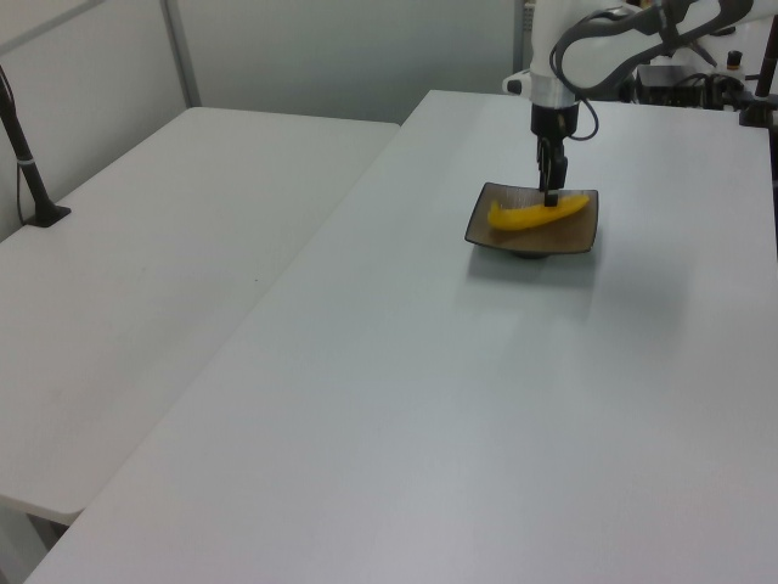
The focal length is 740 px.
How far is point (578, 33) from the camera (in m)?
1.010
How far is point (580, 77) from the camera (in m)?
1.019
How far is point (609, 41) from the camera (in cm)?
98.5
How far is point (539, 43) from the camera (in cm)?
112.3
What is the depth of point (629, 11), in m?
1.062
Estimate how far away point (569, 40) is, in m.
1.018
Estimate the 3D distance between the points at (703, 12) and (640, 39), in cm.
8.0
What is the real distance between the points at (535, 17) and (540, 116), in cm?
15.2
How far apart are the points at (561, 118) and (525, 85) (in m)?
0.077
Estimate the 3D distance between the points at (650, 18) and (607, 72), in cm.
8.5
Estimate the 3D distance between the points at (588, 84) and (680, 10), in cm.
14.4
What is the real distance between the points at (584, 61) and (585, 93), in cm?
4.9
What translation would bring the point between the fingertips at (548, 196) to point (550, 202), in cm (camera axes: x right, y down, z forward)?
-0.6, 1.5, -3.7
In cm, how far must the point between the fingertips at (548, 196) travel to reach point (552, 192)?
4.5
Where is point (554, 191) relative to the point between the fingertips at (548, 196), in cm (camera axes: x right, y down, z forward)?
0.0, -0.2, -4.7
